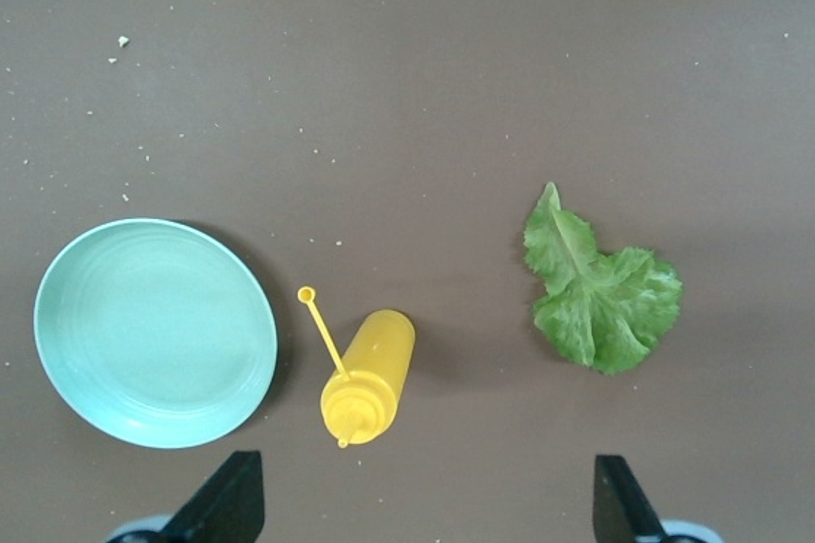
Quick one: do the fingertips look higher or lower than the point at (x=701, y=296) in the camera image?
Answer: Lower
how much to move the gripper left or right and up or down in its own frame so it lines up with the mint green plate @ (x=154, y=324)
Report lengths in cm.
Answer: Left: 26 centimeters, then down: 3 centimeters
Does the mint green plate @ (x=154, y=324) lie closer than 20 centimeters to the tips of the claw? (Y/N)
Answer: N
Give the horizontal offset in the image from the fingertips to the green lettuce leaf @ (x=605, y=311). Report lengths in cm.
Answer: Right: 13 centimeters
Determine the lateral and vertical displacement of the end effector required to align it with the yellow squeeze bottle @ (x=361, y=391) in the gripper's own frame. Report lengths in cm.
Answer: Left: 5 centimeters, then down: 4 centimeters
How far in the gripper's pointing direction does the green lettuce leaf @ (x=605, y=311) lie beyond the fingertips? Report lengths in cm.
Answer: About 31 centimeters
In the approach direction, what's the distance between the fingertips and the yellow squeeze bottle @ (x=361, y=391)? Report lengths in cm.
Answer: About 17 centimeters
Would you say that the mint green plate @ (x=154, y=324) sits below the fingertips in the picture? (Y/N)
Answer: N
